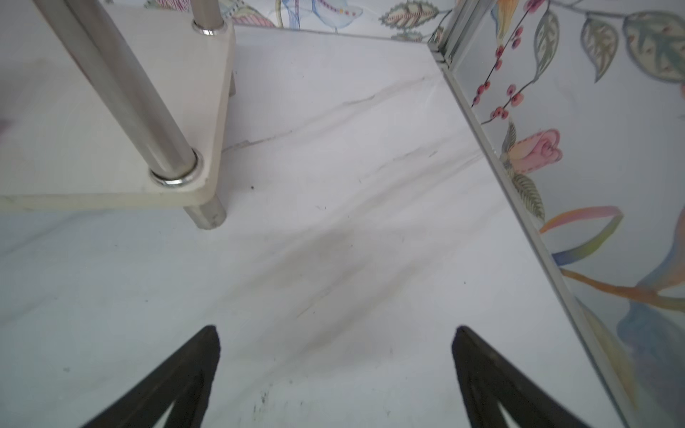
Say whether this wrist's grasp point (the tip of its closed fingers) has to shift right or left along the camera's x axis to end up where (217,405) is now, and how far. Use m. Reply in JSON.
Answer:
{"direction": "left", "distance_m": 0.076}

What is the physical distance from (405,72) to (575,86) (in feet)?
0.66

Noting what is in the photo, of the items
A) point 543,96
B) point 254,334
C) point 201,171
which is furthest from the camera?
point 543,96

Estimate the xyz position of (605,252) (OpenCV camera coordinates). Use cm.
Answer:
(28.9, 4.8, 25.4)

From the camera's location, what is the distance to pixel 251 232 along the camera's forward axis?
0.21 meters

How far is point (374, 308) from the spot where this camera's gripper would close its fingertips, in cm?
11.0

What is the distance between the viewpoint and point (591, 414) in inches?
7.27

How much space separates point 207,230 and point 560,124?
0.41 meters

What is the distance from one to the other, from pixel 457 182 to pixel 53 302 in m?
0.36

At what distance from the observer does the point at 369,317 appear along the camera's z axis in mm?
192

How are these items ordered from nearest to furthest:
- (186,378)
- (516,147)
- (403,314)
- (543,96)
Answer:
(186,378), (403,314), (543,96), (516,147)

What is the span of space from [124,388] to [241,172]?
0.540 feet

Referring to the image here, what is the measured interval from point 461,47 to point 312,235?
17.58 inches

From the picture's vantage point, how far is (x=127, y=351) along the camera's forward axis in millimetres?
159

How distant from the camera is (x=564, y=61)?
0.943 ft

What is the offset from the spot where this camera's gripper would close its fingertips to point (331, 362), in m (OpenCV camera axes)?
(-0.003, 0.056, 0.079)

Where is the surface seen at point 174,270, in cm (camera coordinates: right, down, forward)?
(-12.4, 4.8, 18.6)

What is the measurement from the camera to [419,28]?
0.44 m

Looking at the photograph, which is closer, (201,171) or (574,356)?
(201,171)

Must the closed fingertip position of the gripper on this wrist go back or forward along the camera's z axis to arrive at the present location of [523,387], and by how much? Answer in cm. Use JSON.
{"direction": "back", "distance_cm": 3.0}

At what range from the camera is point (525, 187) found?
33.7 centimetres

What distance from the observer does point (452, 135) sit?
0.31 metres

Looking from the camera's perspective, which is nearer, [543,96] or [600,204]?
[600,204]

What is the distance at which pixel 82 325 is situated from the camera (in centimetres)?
16.1

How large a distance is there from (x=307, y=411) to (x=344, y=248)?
11.1 cm

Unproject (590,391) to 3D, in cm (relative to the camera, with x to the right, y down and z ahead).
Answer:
(20.5, 14.0, 19.2)

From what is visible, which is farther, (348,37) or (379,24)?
(379,24)
